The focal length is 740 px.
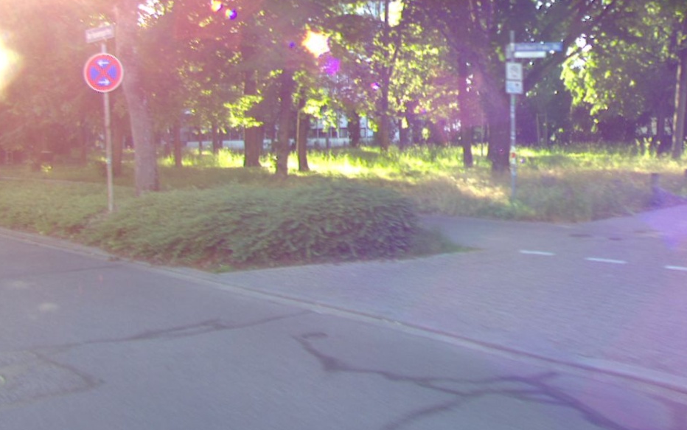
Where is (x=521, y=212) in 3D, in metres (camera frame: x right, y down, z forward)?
(2.99, -0.03, 12.18)

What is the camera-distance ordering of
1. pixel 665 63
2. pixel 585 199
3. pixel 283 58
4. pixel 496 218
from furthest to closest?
pixel 665 63 → pixel 283 58 → pixel 496 218 → pixel 585 199

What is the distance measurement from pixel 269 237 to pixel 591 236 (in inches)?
173

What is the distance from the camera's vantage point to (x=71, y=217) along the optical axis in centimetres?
1323

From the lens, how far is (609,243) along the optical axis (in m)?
9.21

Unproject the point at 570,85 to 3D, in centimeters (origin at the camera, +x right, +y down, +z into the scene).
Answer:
(1061, -586, 3311)

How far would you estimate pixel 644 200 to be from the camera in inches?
497

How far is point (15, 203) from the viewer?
16.4m

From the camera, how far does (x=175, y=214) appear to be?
10508 millimetres

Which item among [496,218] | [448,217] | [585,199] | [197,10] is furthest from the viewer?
[197,10]

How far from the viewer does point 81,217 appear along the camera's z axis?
42.1 feet

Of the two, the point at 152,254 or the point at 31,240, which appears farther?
the point at 31,240

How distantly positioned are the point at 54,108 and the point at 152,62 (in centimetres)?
1415

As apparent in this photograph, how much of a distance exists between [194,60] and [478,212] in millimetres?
9616

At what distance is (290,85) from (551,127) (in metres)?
27.9

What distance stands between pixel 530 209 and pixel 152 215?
19.3 ft

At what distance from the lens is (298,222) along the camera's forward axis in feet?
31.0

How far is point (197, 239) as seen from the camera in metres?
9.77

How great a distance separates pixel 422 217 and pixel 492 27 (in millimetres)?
8409

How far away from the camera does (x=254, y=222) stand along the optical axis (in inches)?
384

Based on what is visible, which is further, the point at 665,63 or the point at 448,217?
the point at 665,63

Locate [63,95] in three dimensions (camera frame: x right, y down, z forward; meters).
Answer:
(-10.73, -4.62, 30.57)

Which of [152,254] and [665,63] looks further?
[665,63]
